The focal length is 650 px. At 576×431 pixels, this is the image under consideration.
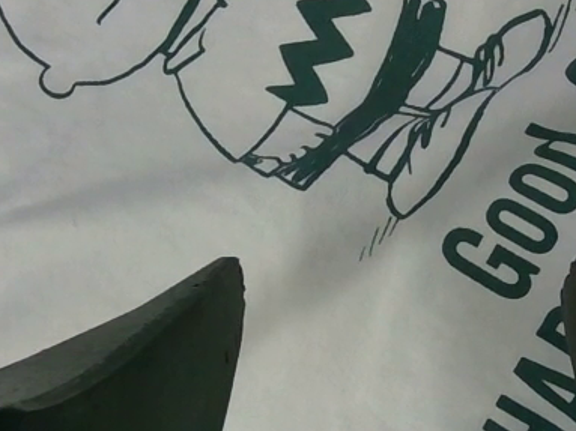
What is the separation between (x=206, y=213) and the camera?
23.6 centimetres

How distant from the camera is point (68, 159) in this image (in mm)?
265

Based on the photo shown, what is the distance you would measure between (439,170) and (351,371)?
0.248 ft

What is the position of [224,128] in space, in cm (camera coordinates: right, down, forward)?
(-2.1, -3.1, 23.5)

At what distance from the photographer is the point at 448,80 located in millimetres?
198

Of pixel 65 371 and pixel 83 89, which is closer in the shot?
pixel 65 371

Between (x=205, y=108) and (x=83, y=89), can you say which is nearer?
(x=205, y=108)

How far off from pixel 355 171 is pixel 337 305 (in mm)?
49

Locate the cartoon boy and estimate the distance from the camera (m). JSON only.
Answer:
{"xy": [272, 59], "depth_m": 0.227}

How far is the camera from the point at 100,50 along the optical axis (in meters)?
0.260

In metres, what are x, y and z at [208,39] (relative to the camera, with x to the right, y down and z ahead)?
(-0.027, -0.063, 0.239)

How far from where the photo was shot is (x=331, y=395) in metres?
0.218

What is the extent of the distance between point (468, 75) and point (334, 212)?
6.0 cm

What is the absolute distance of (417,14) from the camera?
203 mm

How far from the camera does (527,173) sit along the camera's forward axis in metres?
0.184

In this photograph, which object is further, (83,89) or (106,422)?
(83,89)

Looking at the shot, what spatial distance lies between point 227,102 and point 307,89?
3.1 centimetres

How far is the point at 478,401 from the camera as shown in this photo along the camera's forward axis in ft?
0.639
